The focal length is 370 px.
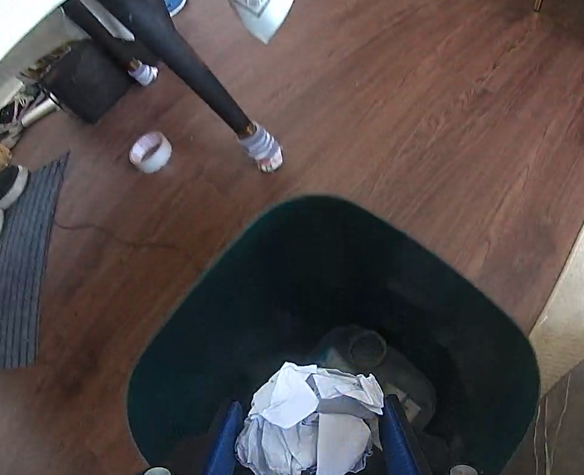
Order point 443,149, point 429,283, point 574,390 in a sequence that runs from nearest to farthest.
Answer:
1. point 429,283
2. point 574,390
3. point 443,149

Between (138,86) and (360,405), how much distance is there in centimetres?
103.8

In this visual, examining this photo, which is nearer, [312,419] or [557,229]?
[312,419]

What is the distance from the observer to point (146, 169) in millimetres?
717

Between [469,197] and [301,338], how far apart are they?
0.34 m

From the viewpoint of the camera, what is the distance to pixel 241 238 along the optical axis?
0.25 metres

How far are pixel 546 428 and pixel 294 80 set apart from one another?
0.74 metres

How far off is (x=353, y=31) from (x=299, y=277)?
716 mm

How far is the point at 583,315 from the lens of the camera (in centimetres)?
40.4

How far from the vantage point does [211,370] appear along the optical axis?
31.1 cm

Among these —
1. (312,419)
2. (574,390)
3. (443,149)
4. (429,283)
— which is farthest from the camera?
(443,149)

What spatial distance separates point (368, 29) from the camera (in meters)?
0.79

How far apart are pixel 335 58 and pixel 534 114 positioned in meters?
0.43

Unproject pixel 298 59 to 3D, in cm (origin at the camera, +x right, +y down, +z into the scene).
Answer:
(0.9, -40.9, 77.7)

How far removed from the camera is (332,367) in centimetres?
43.9

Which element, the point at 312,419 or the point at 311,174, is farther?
the point at 311,174

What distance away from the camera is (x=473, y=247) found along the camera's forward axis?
1.625 ft

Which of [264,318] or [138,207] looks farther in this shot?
[138,207]

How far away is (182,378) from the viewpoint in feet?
0.89

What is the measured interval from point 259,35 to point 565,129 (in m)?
0.59

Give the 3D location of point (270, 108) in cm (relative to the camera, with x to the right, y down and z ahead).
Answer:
(-4.4, -26.2, 71.7)

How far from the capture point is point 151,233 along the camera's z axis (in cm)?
64.8

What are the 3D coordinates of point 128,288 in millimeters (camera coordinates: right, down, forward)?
(-292, 80, 610)
